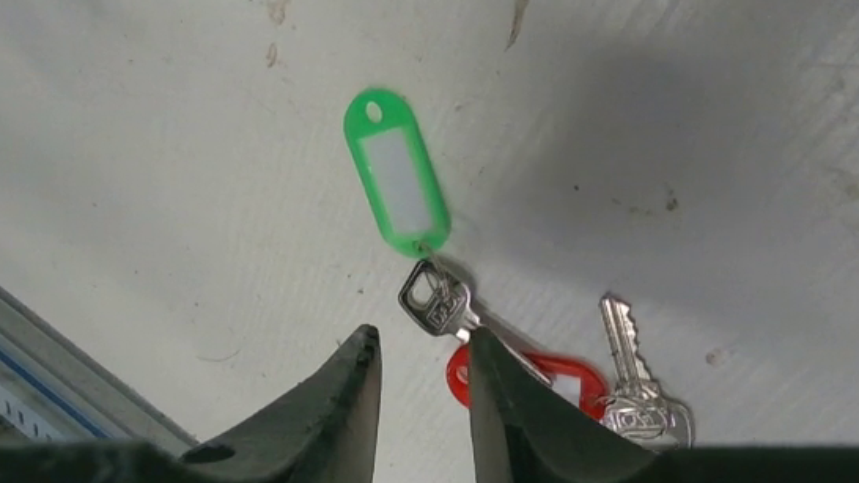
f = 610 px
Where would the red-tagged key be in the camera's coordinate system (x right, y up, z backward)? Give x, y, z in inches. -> (1.6, -1.3, -6.8)
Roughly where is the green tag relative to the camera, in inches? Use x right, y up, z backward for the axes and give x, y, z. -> (-0.5, 1.5, -6.6)
